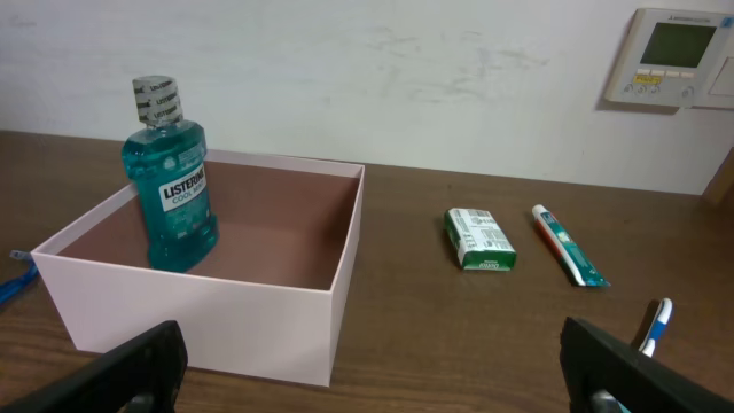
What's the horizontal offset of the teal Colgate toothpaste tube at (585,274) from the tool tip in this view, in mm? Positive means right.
232
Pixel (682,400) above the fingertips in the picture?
no
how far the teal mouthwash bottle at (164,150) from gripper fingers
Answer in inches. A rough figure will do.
10
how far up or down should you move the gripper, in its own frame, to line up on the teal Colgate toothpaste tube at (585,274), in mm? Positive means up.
-157
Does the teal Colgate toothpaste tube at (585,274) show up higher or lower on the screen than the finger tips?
higher
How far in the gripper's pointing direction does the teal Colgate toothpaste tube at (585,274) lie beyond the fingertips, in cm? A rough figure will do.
25
